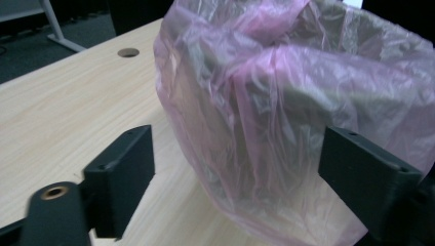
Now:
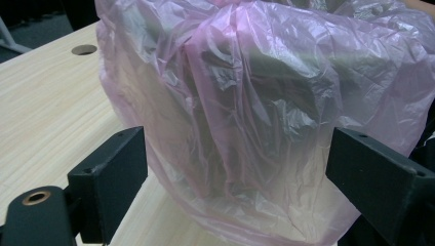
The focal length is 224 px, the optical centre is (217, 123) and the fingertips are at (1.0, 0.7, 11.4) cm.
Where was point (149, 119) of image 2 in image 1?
[196, 128]
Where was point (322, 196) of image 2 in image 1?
[336, 210]
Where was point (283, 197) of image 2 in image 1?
[301, 206]
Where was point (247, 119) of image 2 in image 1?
[277, 137]
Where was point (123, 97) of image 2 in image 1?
[175, 107]
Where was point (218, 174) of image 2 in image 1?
[247, 180]
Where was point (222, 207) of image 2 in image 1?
[248, 208]
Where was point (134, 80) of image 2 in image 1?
[188, 96]
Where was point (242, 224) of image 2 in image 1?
[264, 224]
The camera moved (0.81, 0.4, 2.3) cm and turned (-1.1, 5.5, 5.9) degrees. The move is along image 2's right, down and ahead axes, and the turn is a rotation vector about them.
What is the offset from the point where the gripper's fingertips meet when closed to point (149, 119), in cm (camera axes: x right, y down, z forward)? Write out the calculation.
In image 1: (196, 128)
Lens distortion: small
Without the rotation = (196, 128) rotated by (1.1, -5.5, -5.9) degrees = (175, 127)
Shift in x = 175 - 149 = 26 px
Pixels from centre = 175 - 217 = -42 px
Depth = (focal length * move right - pixels from centre * move ahead) / shift = (224 * 0.81 - (-42) * 2.3) / 26 = (181.44 - (-96.6)) / 26 = 278.04 / 26 = 10.7 cm
Right of the camera = (x - centre x) * depth / focal length = (149 - 217) * 10.7 / 224 = -3.2 cm
Down from the camera = (y - centre y) * depth / focal length = (119 - 123) * 10.7 / 224 = -0.2 cm
From the fingertips = (right, down, depth) - fingertips = (-3.2, -0.2, 10.7) - (1.0, 0.7, 11.4) = (-4.2, -0.9, -0.7) cm
If I closed now, would that point be between the fingertips? maybe
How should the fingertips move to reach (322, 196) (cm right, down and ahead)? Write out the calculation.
In image 1: (336, 210)
Lens distortion: small
Without the rotation = (336, 210) rotated by (1.1, -5.5, -5.9) degrees = (317, 190)
Shift in y = 190 - 196 = -6 px, too small to triangulate
Depth by eye ≈ 10.8 cm
Right of the camera = (x - centre x) * depth / focal length = (322 - 217) * 10.8 / 224 = 5.1 cm
Down from the camera = (y - centre y) * depth / focal length = (196 - 123) * 10.8 / 224 = 3.5 cm
From the fingertips = (right, down, depth) - fingertips = (5.1, 3.5, 10.8) - (1.0, 0.7, 11.4) = (4.1, 2.8, -0.6) cm
If I closed now, would that point be between the fingertips? no
